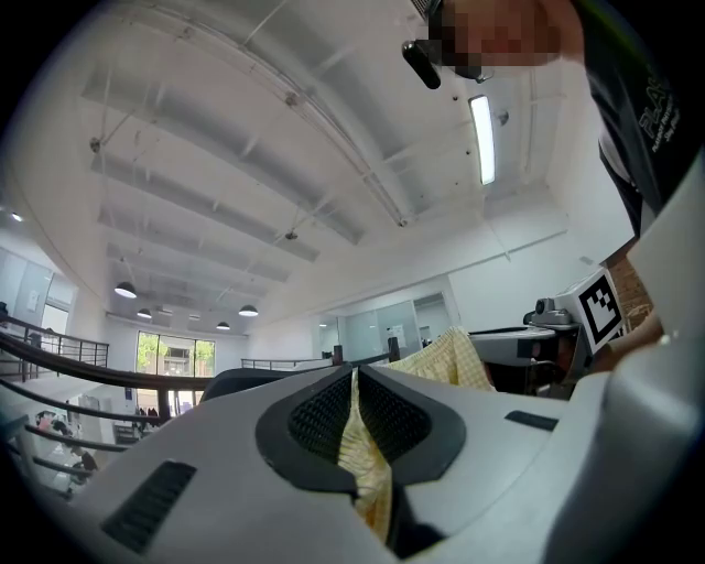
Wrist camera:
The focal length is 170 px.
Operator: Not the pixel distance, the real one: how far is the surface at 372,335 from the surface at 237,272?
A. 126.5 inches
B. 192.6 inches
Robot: B. 192.6 inches
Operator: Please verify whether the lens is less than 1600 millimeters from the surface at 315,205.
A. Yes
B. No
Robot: B. No
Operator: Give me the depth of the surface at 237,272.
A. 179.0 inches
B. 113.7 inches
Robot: A. 179.0 inches
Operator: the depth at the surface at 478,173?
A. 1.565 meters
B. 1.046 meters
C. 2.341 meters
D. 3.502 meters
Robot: C. 2.341 meters
